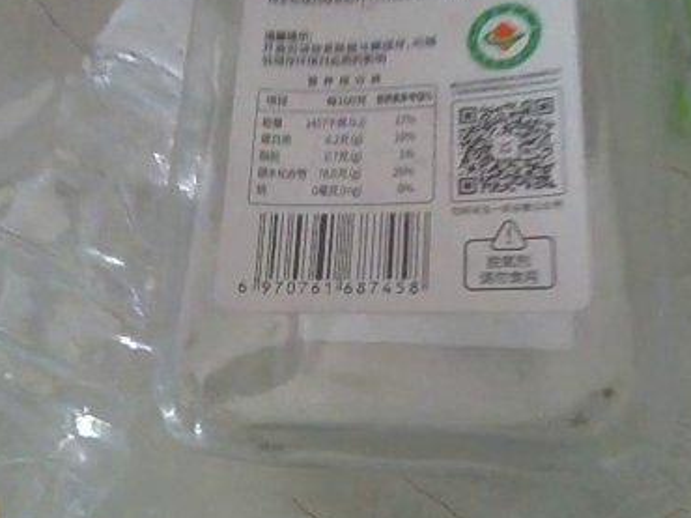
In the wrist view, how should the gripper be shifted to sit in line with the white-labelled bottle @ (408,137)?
0.9 cm right and 2.9 cm up
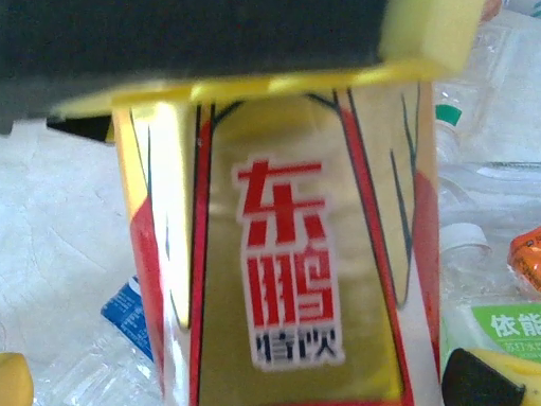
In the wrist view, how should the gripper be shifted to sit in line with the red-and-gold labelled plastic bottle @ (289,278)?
0.8 cm right and 3.3 cm up
